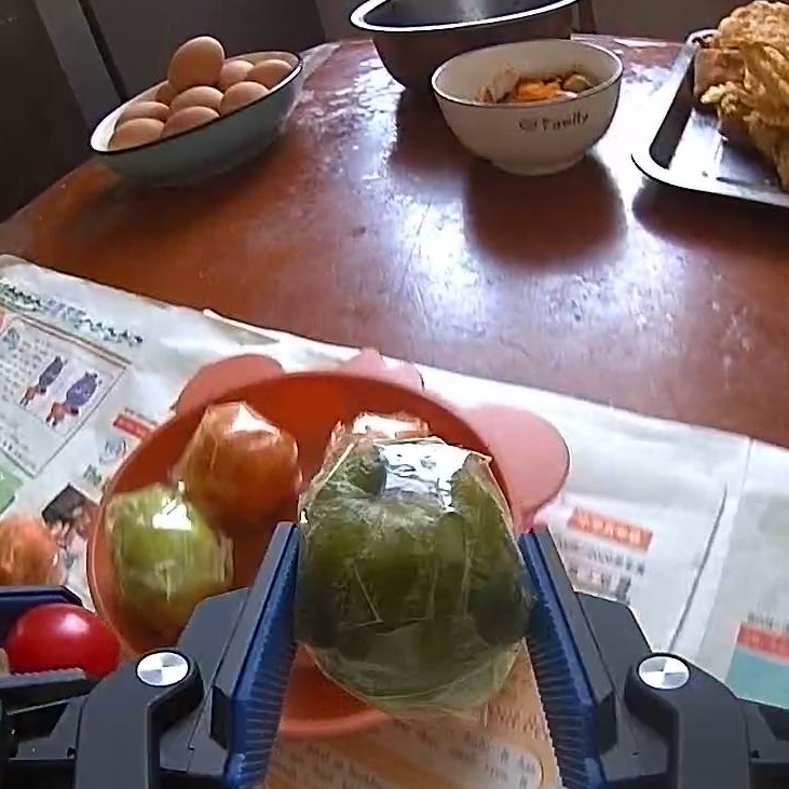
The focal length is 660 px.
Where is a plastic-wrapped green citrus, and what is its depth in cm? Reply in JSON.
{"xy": [416, 597], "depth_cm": 9.4}
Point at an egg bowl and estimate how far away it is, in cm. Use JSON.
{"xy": [242, 135], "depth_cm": 45.1}
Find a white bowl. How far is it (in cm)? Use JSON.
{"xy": [529, 139], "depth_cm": 34.4}
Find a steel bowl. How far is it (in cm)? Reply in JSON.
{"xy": [416, 32], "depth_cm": 41.9}
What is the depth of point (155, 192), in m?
0.48
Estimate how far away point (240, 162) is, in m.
0.48
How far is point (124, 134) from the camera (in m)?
0.46
